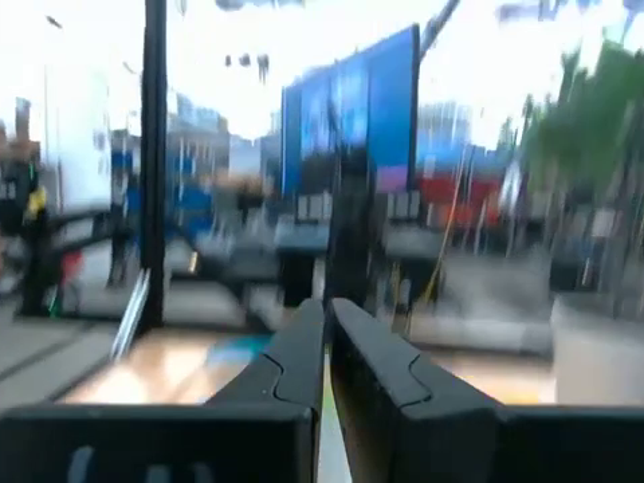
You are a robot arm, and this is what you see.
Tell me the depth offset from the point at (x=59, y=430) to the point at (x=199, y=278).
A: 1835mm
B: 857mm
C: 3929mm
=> B
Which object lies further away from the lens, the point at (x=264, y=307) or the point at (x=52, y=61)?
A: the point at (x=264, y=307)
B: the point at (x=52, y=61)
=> B
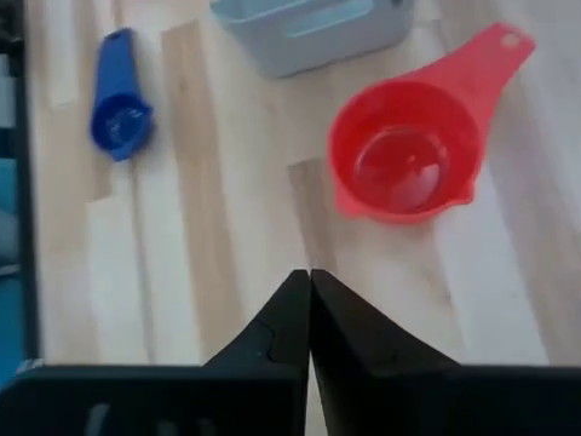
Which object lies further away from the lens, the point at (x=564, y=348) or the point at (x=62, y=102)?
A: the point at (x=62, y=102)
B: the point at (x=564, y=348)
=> A
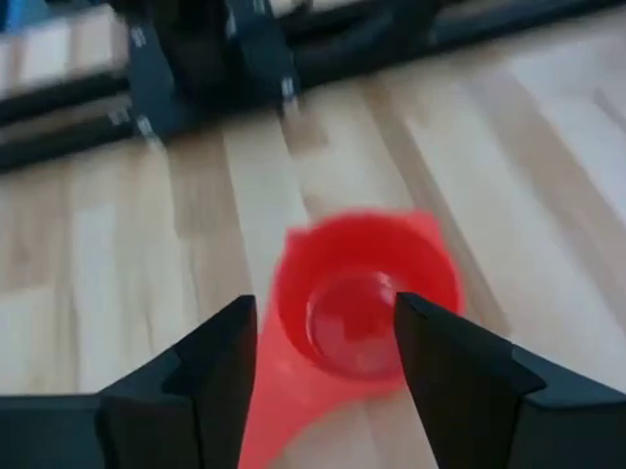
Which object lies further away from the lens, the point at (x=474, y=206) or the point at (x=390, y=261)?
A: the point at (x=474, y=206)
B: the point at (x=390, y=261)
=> A
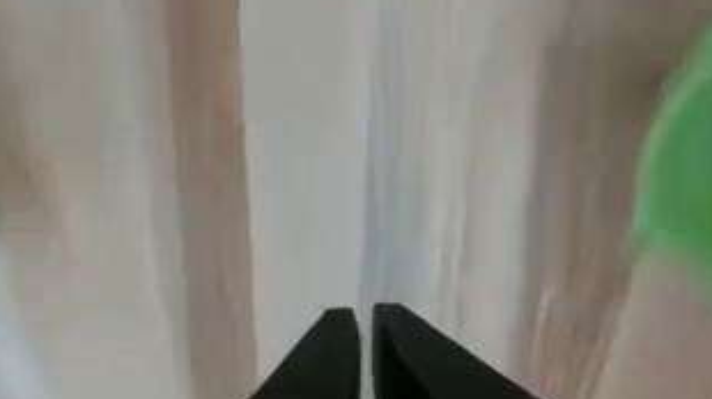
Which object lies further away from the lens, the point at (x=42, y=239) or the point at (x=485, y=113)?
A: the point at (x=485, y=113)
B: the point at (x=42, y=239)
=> B
